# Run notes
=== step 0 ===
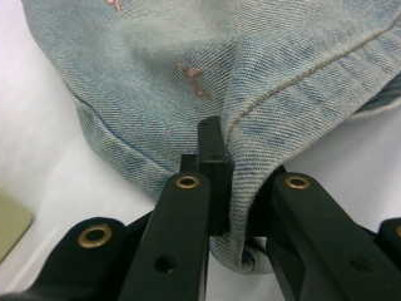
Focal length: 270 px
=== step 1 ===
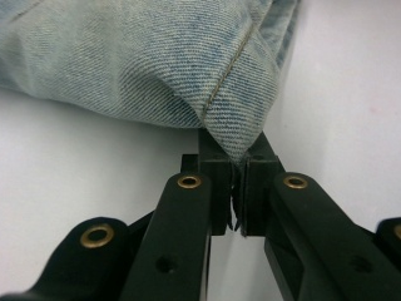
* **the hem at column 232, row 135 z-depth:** 88 millimetres
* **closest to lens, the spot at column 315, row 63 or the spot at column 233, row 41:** the spot at column 233, row 41
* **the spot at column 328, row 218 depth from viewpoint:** 62 millimetres
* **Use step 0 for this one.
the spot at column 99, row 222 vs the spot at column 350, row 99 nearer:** the spot at column 99, row 222
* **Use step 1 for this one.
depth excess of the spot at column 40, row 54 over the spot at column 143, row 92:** 36 millimetres
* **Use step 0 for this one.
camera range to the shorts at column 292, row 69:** 102 millimetres
